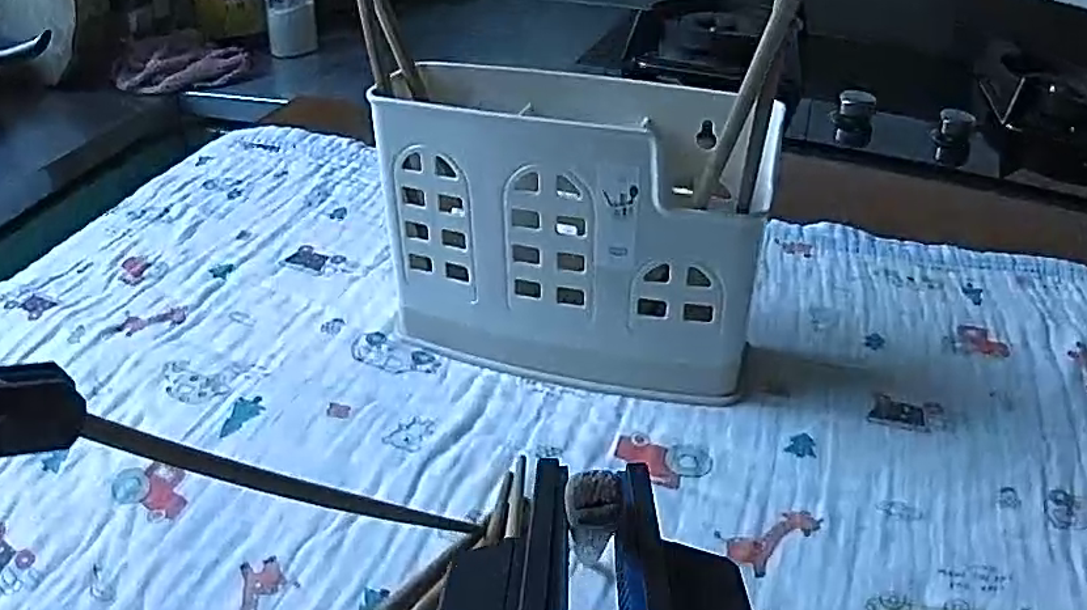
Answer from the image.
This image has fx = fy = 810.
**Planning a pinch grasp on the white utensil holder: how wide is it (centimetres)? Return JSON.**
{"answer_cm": 18.4}

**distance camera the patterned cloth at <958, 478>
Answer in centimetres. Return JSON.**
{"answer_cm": 35.5}

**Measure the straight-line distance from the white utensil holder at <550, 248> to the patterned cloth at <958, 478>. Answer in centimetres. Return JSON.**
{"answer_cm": 22.8}

